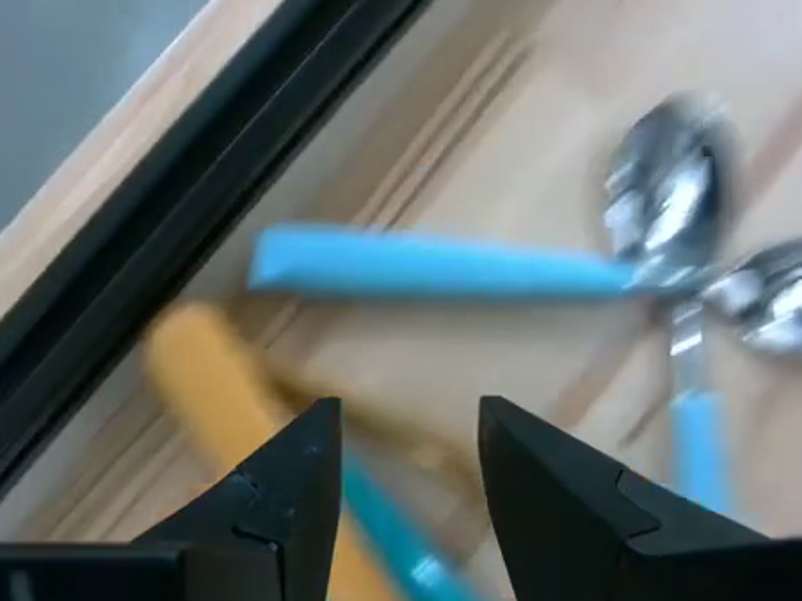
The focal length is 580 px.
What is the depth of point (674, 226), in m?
0.13
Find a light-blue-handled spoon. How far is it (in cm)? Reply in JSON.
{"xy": [449, 267], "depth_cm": 13.2}
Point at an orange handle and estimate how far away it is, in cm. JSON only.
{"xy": [214, 372], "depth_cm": 12.7}
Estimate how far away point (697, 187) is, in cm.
13.3
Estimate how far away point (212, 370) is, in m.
0.13
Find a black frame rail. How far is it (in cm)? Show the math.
Location: (146, 267)
Edges: (76, 234), (160, 307)
Apparent span = √((160 − 76)² + (307 − 234)²) = 111 px
True span ≈ 2.4 cm
Distance from the camera = focal length × true span ÷ apparent span = 580 × 2.4 ÷ 111 = 12.5 cm
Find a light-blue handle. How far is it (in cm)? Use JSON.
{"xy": [402, 544], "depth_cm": 12.9}
